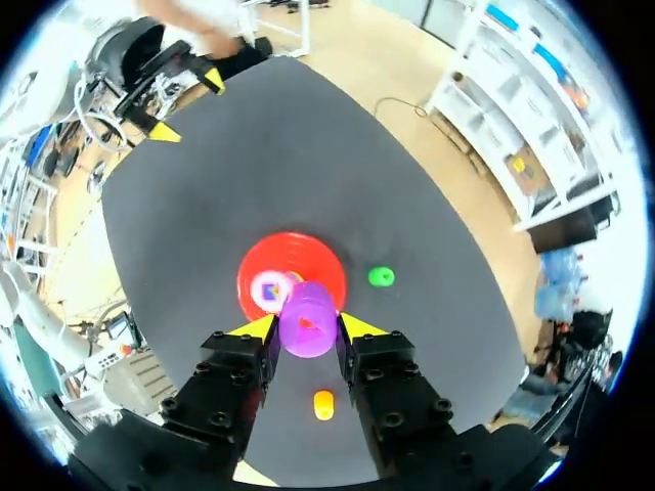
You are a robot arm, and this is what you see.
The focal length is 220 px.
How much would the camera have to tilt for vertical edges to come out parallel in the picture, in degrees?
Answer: 81 deg
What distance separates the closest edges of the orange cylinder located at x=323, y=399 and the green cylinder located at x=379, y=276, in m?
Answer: 0.197 m
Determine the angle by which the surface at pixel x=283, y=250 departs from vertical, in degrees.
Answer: 86 deg
